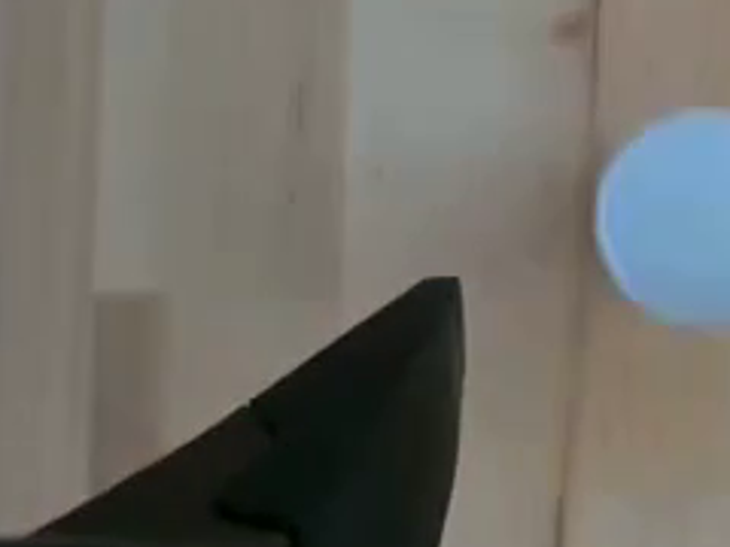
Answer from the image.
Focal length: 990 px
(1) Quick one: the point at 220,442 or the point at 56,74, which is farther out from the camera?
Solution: Of the point at 56,74 and the point at 220,442, the more distant from the viewpoint is the point at 56,74.
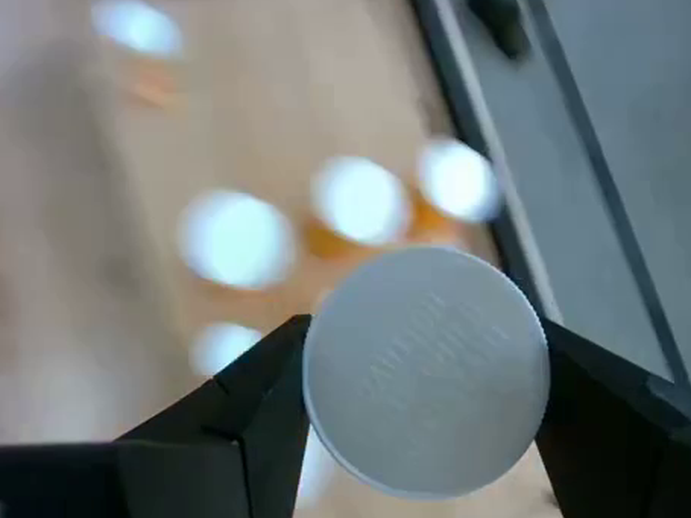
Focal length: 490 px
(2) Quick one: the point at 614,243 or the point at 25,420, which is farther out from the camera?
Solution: Of the point at 25,420 and the point at 614,243, the more distant from the viewpoint is the point at 614,243.
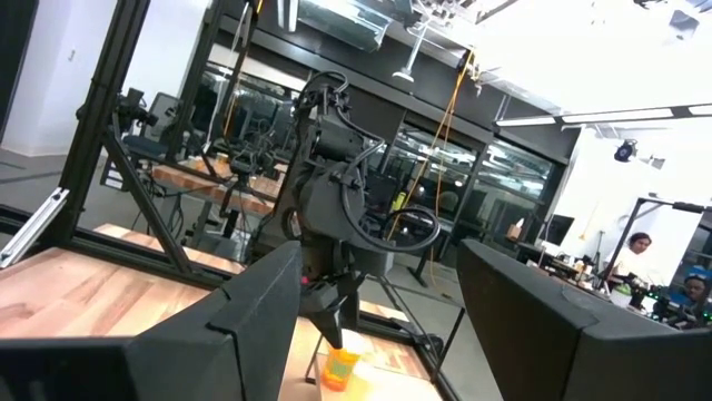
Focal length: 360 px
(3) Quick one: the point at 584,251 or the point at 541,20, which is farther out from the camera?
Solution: Of the point at 541,20 and the point at 584,251, the more distant from the viewpoint is the point at 584,251.
